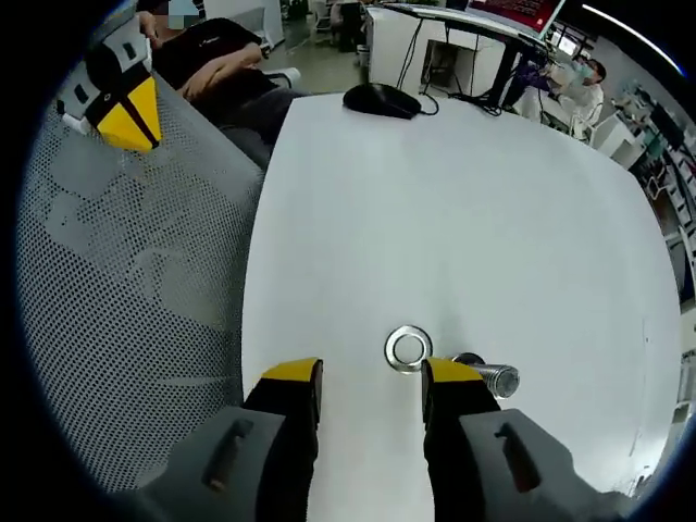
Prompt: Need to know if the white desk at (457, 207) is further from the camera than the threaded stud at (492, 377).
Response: yes

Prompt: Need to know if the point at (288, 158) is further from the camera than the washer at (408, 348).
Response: yes

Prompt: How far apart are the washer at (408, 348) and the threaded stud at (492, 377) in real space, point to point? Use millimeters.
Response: They're about 74mm apart.

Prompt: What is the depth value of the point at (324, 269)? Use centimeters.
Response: Maybe 18.6cm.

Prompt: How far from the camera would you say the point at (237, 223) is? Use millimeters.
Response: Approximately 208mm.

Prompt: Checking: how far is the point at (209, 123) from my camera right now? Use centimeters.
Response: 16.2cm from the camera.

